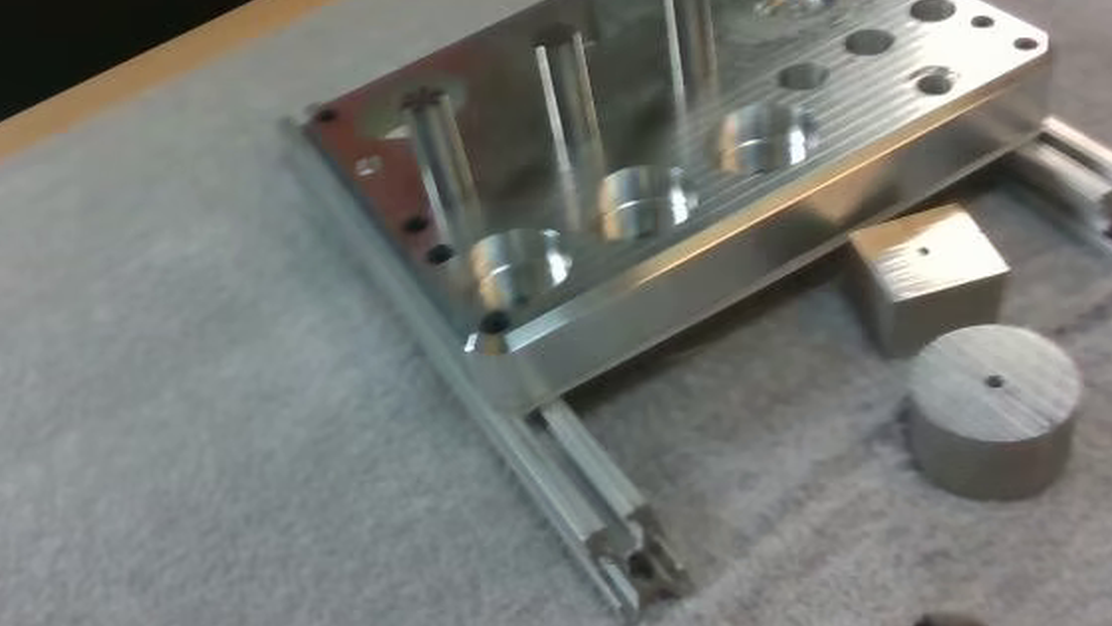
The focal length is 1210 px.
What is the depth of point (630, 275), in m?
0.410
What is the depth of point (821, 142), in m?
0.434
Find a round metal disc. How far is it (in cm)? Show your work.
Location: (993, 392)
Opposite edges: (977, 497), (1005, 326)
Apparent size = sqrt((1005 - 977)**2 + (497 - 326)**2) = 173 px
True size ~ 5.6 cm
Depth = focal length * true size / apparent size = 1210 * 5.6 / 173 = 39.2 cm
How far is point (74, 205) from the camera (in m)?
0.613
